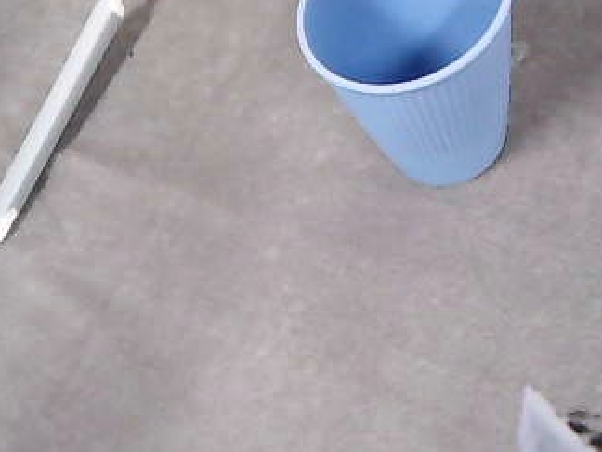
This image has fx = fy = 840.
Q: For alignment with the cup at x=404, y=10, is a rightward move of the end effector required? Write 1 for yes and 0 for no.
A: 1
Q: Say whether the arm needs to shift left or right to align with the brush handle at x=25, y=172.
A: left
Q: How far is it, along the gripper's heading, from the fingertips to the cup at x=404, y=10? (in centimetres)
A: 26.7 centimetres
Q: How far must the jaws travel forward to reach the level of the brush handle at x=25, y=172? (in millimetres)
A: 371 millimetres
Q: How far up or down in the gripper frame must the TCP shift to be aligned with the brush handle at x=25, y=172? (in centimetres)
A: down: 5.8 centimetres
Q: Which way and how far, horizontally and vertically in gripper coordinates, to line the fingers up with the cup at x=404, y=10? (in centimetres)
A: right: 7.1 centimetres; up: 4.3 centimetres
